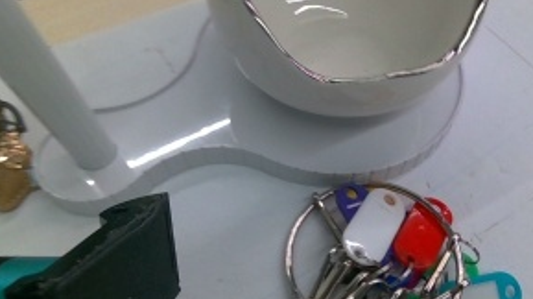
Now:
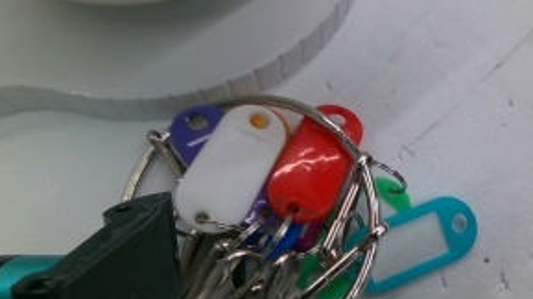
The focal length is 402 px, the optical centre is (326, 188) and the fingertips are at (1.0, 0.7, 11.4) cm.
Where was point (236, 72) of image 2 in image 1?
[377, 166]
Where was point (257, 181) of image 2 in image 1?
[389, 238]
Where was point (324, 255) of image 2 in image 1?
[424, 294]
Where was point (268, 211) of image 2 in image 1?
[394, 259]
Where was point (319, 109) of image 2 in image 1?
[427, 199]
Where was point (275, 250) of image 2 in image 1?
[396, 284]
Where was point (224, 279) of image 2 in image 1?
[360, 297]
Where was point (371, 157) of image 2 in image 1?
[460, 236]
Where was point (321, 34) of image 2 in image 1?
[430, 151]
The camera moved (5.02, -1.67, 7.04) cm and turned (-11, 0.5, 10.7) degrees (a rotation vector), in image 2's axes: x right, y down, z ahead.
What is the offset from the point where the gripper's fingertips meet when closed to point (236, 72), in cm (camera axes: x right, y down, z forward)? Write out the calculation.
In image 1: (377, 166)
Lens distortion: small
Without the rotation = (377, 166) rotated by (11, -0.5, -10.7) degrees = (363, 78)
Parallax in x = 363 - 236 = 127 px
Pixels from centre = 363 - 326 = 37 px
Depth = (focal length × move right - pixels from centre × move ahead) / parallax = (402 × 5.02 - 37 × 7.04) / 127 = (2018.04 - 260.48) / 127 = 1757.56 / 127 = 13.8 cm
Right of the camera = (x - centre x) × depth / focal length = (236 - 326) × 13.8 / 402 = -3.1 cm
Down from the camera = (y - centre y) × depth / focal length = (72 - 188) × 13.8 / 402 = -4.0 cm
From the fingertips = (right, down, depth) - fingertips = (-3.1, -4.0, 13.8) - (1.0, 0.7, 11.4) = (-4.1, -4.7, 2.4) cm
Between the fingers? no
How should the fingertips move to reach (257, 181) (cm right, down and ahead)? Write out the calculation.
In image 1: (389, 238)
Lens distortion: small
Without the rotation = (389, 238) rotated by (11, -0.5, -10.7) degrees = (386, 149)
Parallax in x = 386 - 257 = 129 px
Pixels from centre = 386 - 326 = 60 px
Depth = (focal length × move right - pixels from centre × move ahead) / parallax = (402 × 5.02 - 60 × 7.04) / 129 = (2018.04 - 422.4) / 129 = 1595.64 / 129 = 12.4 cm
Right of the camera = (x - centre x) × depth / focal length = (257 - 326) × 12.4 / 402 = -2.1 cm
Down from the camera = (y - centre y) × depth / focal length = (181 - 188) × 12.4 / 402 = -0.2 cm
From the fingertips = (right, down, depth) - fingertips = (-2.1, -0.2, 12.4) - (1.0, 0.7, 11.4) = (-3.1, -0.9, 1.0) cm
Between the fingers? maybe
